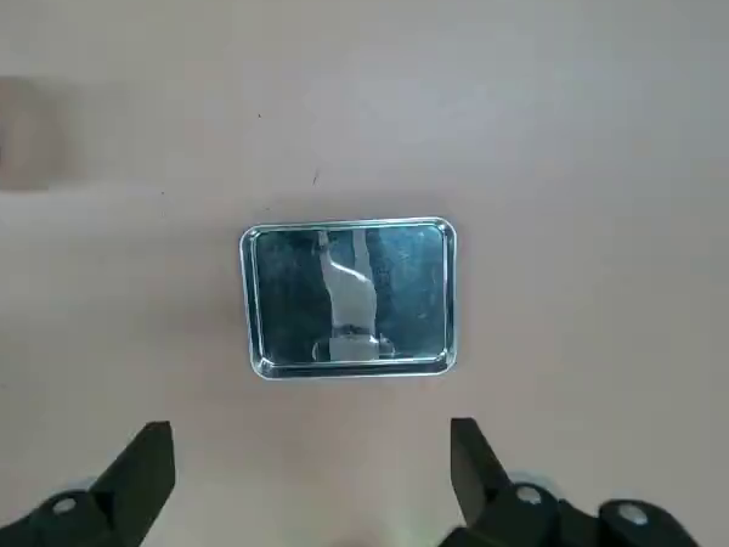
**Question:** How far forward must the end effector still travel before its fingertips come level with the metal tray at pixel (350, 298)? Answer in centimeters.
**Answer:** 44.4 cm

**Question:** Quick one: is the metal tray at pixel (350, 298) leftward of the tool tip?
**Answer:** No

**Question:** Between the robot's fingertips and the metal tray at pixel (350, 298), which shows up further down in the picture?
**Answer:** The robot's fingertips

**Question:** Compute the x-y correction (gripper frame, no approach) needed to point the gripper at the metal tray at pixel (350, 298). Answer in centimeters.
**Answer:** 1.8 cm to the right, 5.0 cm down

